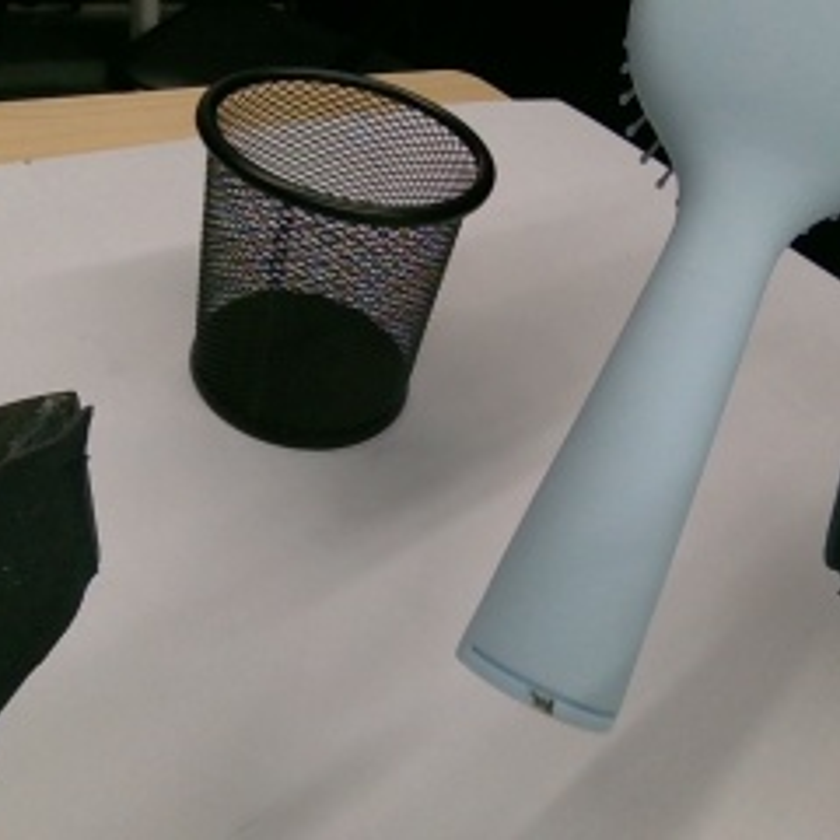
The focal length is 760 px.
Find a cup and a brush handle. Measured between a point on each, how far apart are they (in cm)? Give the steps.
Cup: pixel (348, 166), depth ~ 27.6 cm
Brush handle: pixel (558, 621), depth ~ 12.7 cm
Difference in the image plane ~ 13.5 cm
Depth difference = 27.6 - 12.7 = 14.9 cm
Distance = sqrt(difference in the image plane**2 + depth difference**2) = sqrt(13.5**2 + 14.9**2) = 20.1 cm
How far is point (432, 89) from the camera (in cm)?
57.2
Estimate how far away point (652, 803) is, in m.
0.211
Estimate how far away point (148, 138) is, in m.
0.429
